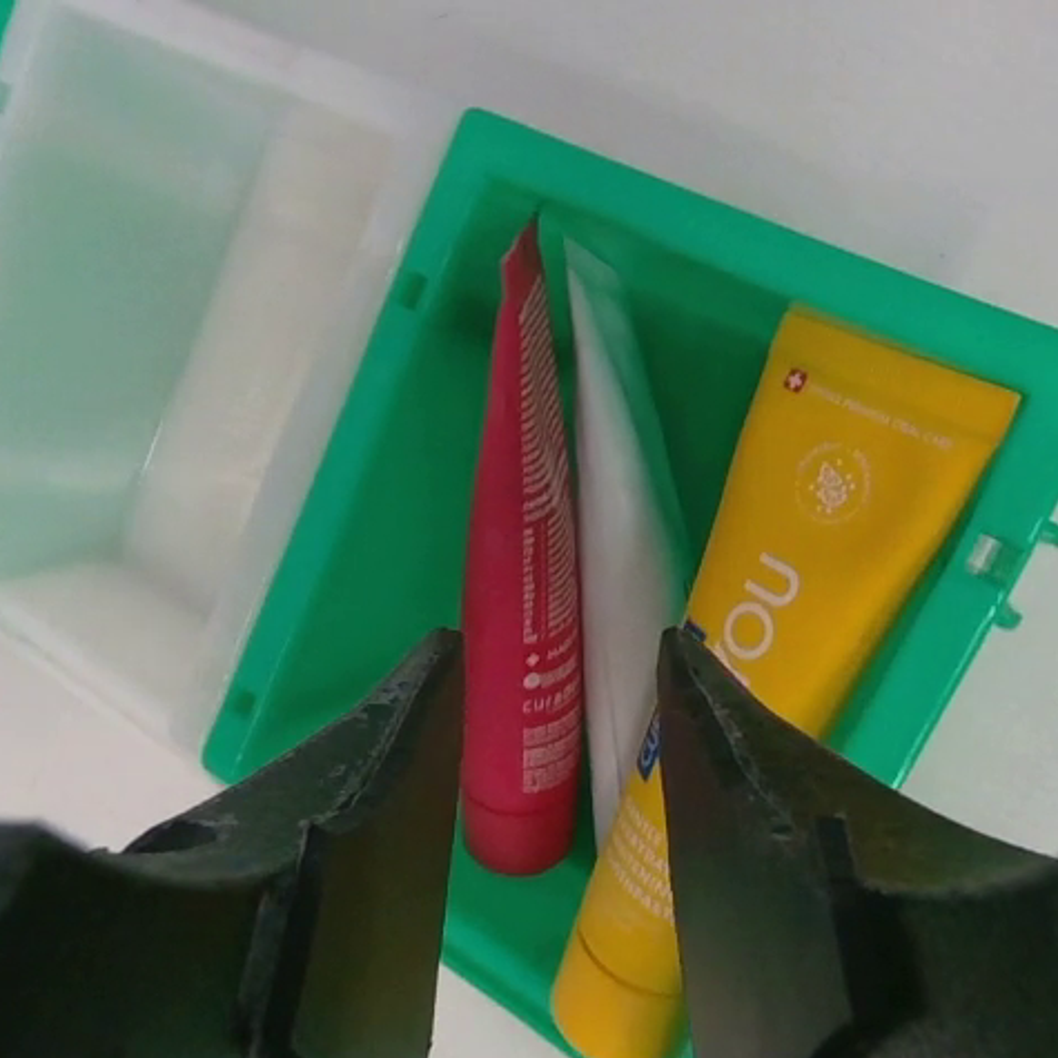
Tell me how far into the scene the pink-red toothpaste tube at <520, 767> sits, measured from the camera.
The camera is 21.5 cm from the pink-red toothpaste tube at <520, 767>.
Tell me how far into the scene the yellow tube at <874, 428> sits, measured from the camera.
The camera is 15.7 cm from the yellow tube at <874, 428>.
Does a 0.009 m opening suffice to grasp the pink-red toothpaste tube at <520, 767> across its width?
No
